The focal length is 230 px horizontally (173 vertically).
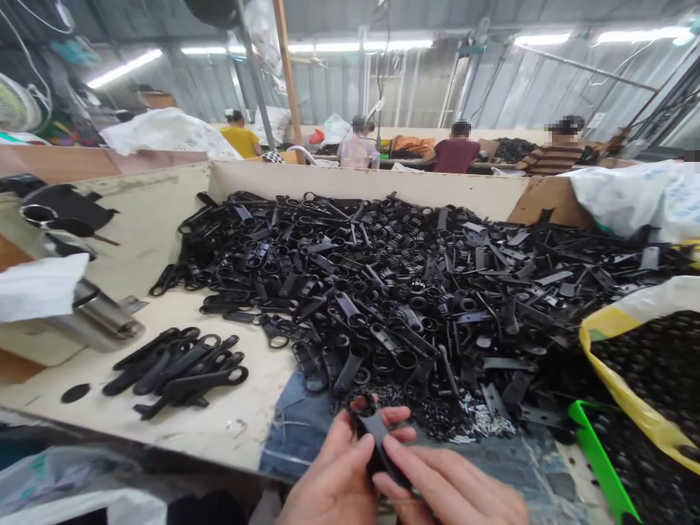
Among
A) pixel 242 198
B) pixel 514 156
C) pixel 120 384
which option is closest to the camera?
pixel 120 384

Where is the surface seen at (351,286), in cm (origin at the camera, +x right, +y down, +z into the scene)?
(0.2, 6.0, 43.5)

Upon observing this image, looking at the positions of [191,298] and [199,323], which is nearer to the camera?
[199,323]

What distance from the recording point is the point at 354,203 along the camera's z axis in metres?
0.567

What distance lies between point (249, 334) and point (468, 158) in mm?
2470

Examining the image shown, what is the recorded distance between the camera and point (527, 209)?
0.525 metres

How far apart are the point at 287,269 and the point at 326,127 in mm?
2881

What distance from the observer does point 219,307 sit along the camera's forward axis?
475 mm

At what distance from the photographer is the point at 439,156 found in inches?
81.07

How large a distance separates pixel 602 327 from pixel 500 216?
1.191 feet

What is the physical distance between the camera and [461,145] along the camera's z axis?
193.3cm

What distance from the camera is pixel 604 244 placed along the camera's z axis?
17.52 inches

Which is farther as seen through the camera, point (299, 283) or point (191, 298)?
point (191, 298)

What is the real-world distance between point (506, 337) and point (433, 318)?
11.1 cm

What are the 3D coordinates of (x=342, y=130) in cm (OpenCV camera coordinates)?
(-7.5, -184.0, 241.6)

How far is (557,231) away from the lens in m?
0.507

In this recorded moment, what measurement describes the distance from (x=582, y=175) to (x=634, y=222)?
6.30 inches

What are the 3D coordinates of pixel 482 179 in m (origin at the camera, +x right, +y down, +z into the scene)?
(0.291, -0.240, 0.492)

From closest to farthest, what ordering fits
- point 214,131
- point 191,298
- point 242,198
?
point 191,298
point 242,198
point 214,131

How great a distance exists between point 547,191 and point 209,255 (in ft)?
2.619

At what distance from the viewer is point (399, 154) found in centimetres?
242.4

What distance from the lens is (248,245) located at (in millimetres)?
526

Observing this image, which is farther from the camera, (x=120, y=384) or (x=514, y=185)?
(x=514, y=185)
